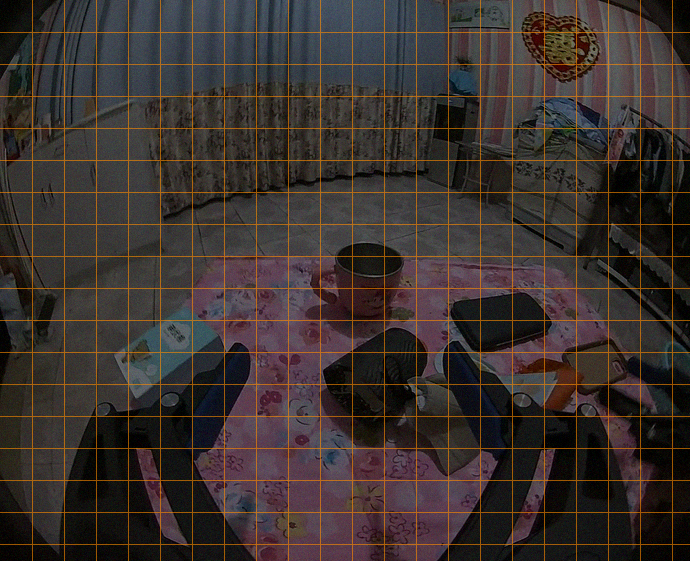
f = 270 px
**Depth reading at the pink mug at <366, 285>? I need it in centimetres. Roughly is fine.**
approximately 28 centimetres

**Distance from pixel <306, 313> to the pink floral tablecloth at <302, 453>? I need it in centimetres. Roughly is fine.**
approximately 18 centimetres

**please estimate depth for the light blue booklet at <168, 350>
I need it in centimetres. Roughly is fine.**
approximately 21 centimetres

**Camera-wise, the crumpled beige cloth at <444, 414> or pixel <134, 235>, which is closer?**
the crumpled beige cloth at <444, 414>

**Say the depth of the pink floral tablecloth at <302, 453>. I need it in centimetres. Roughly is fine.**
approximately 18 centimetres

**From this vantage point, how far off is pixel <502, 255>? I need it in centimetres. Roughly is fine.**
approximately 143 centimetres

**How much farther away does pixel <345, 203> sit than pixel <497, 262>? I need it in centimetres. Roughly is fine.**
approximately 59 centimetres

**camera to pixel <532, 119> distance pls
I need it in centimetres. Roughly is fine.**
approximately 146 centimetres

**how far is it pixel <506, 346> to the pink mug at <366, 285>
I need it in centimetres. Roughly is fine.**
approximately 19 centimetres

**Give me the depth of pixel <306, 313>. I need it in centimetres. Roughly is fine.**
approximately 33 centimetres

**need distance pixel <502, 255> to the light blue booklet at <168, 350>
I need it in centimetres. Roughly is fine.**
approximately 168 centimetres

